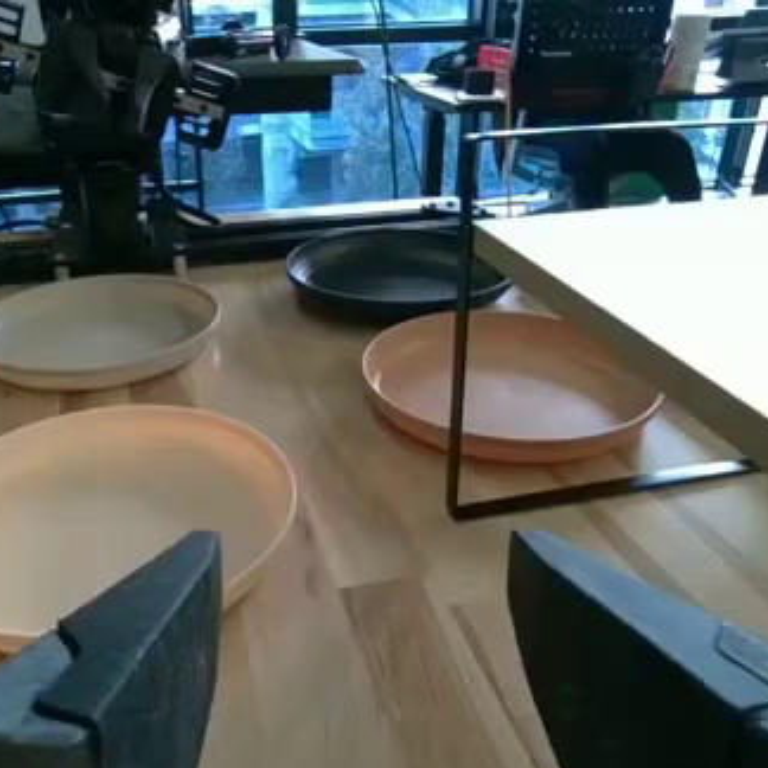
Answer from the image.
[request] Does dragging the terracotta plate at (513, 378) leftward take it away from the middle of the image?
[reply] no
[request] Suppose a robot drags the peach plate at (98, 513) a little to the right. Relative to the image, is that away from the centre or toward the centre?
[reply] toward the centre
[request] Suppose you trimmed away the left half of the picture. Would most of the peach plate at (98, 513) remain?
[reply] no
